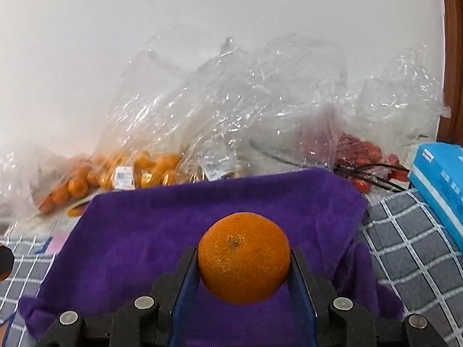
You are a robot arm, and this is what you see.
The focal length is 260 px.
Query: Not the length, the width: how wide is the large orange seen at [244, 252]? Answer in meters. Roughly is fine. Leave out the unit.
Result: 0.04
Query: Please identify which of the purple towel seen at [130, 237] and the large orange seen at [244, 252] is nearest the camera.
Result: large orange
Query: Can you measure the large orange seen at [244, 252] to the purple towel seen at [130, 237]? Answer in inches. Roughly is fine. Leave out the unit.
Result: 10
